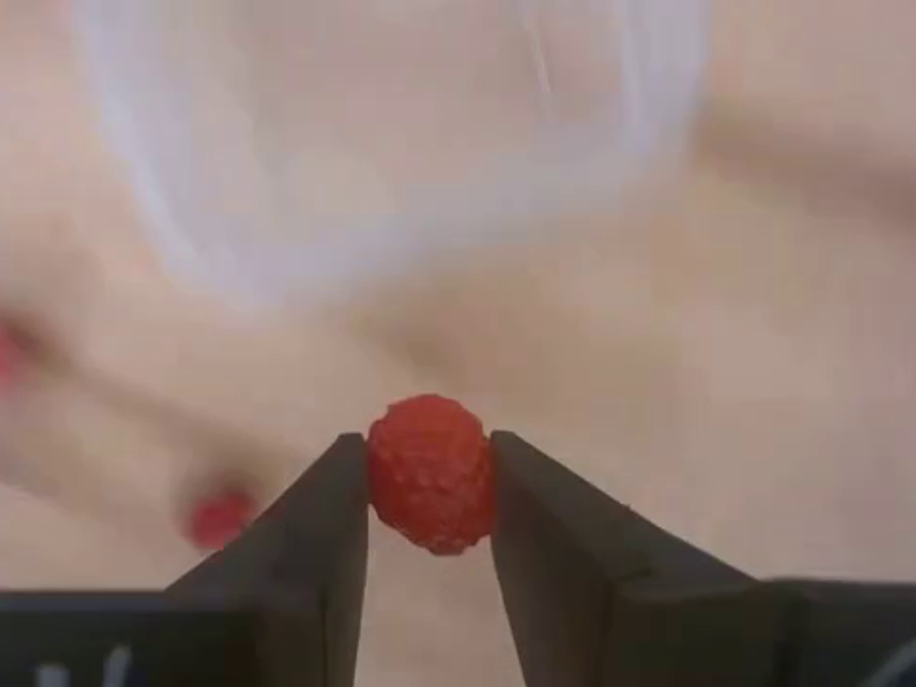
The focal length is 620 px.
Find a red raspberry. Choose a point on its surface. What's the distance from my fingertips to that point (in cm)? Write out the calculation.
Where the fingertips would meet: pixel (432, 454), depth ≈ 10.9 cm
Red raspberry: pixel (430, 474), depth ≈ 9.8 cm
Forward = object depth - fingertip depth = 9.8 - 10.9 = -1.1 cm
Right of the fingertips ≈ -0.1 cm
Down from the fingertips ≈ 0.1 cm
Straight-line distance = √(forward² + right² + down²) = √((-1.1)² + (-0.1)² + 0.1²) = 1.1 cm
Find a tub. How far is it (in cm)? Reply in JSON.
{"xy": [395, 134], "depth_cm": 19.1}
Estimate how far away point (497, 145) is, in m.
0.186
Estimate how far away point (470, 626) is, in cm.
20.2
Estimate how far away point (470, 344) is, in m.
0.193
